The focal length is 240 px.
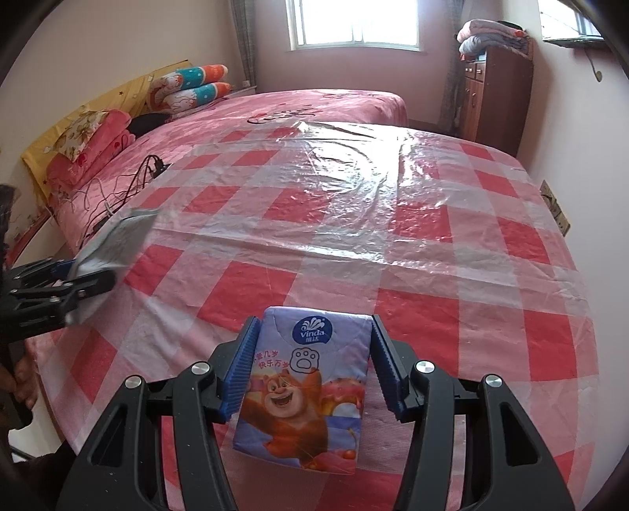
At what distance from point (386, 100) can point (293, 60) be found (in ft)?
5.926

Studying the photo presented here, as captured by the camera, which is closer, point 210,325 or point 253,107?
point 210,325

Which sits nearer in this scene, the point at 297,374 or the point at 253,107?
the point at 297,374

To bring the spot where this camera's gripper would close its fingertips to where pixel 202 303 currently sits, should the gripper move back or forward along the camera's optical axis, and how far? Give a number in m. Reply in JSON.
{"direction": "forward", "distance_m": 0.030}

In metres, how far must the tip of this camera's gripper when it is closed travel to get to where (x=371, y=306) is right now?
0.038

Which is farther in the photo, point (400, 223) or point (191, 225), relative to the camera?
point (191, 225)

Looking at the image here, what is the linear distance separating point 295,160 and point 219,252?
0.580 ft

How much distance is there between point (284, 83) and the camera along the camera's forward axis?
229.5cm

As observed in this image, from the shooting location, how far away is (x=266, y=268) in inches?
6.96

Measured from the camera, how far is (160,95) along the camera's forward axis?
1.365 metres

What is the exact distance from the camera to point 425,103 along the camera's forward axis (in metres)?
1.876

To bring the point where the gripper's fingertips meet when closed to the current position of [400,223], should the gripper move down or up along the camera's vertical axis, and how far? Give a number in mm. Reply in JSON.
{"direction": "up", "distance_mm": 68}

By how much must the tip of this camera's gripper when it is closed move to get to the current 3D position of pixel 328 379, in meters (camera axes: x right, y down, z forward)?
(0.004, 0.010, -0.042)

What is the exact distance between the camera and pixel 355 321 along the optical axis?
10.4 centimetres

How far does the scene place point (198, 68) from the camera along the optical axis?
1.405 meters

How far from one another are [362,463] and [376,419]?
0.083ft

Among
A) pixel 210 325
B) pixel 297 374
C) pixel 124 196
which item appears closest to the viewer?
pixel 297 374

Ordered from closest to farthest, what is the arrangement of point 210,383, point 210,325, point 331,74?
point 210,383 → point 210,325 → point 331,74

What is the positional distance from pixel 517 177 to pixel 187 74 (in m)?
2.236

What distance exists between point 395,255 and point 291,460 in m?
0.149

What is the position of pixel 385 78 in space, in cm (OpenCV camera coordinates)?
(68.6, -183.9, 186.4)

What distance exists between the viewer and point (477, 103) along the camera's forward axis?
1.003 m

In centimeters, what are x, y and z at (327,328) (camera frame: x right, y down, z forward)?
(0.4, 2.9, 10.1)

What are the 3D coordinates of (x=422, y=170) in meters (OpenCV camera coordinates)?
(0.129, -0.109, 0.262)

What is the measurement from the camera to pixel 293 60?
205.0 centimetres

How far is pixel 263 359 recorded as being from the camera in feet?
0.315

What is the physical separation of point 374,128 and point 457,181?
206mm
